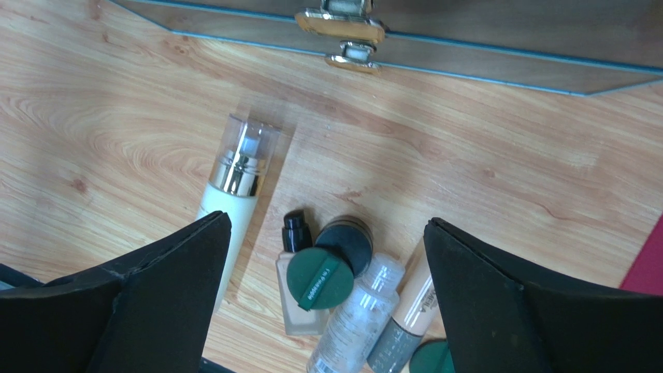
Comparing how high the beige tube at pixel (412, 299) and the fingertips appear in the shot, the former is lower.
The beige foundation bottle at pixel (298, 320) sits 15 cm from the gripper's fingertips.
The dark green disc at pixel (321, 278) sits 11 cm from the gripper's fingertips.
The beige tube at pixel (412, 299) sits 14 cm from the gripper's fingertips.
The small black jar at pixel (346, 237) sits 10 cm from the gripper's fingertips.
